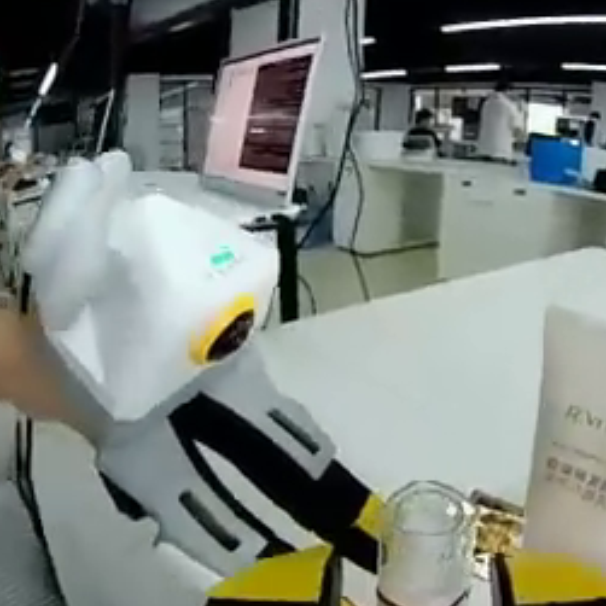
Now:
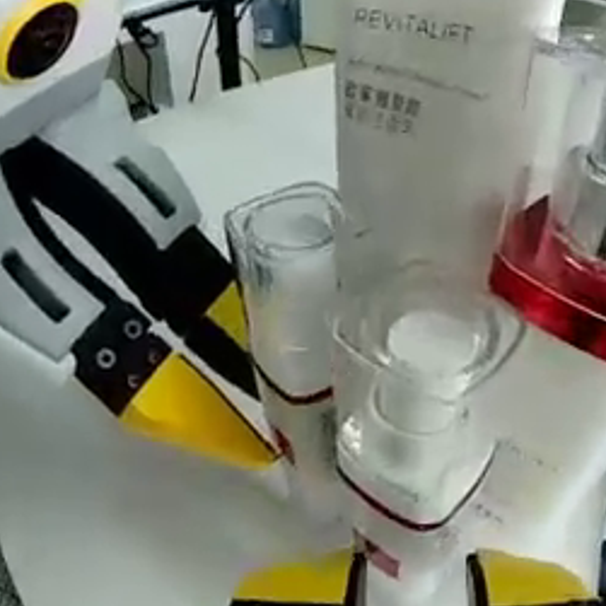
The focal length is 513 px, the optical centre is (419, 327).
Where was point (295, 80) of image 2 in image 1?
[358, 315]
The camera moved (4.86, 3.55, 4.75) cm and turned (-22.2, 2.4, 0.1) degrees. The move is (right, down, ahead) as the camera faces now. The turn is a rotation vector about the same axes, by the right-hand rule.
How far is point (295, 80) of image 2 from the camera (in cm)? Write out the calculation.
In image 1: (358, 315)
Lens distortion: too large to triangulate
Estimated depth ≈ 56.9 cm
